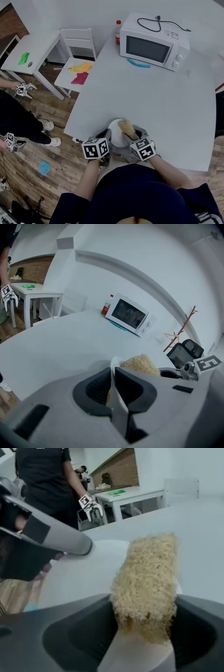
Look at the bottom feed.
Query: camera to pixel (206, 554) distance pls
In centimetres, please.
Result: About 19.4 cm.
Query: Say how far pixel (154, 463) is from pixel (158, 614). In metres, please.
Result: About 1.480 m.
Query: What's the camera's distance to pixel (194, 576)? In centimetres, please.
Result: About 16.8 cm.
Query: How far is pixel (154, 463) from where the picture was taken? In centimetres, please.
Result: About 105.9 cm.
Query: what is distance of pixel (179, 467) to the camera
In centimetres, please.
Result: About 94.0 cm.
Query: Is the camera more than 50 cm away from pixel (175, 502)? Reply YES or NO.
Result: YES.
